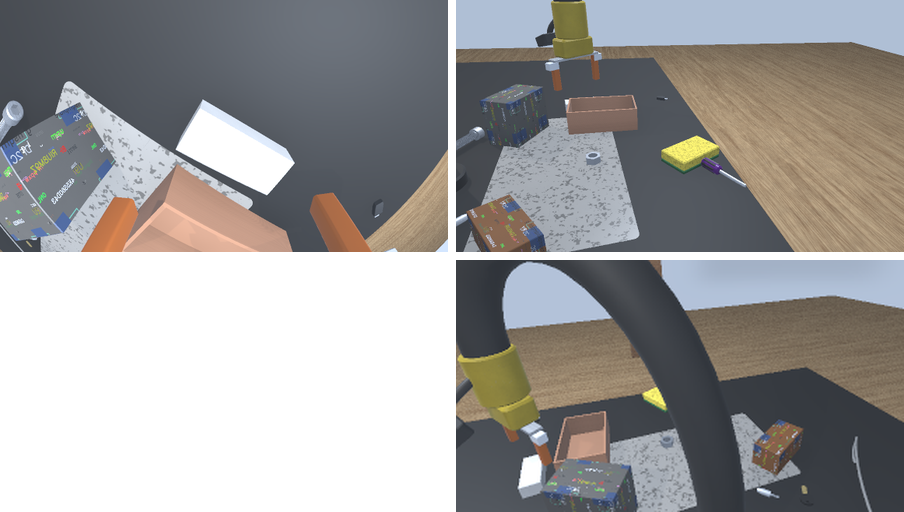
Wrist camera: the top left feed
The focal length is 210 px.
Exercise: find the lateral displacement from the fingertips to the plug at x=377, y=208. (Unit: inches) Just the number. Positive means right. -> 7.9
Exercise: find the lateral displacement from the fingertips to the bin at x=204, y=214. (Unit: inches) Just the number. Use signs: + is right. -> -0.6
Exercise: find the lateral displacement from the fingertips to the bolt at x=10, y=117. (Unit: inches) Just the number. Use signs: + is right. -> -8.8
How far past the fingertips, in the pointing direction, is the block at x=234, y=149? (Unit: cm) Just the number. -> 4.6
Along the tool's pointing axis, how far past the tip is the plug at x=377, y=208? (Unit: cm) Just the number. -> 6.8
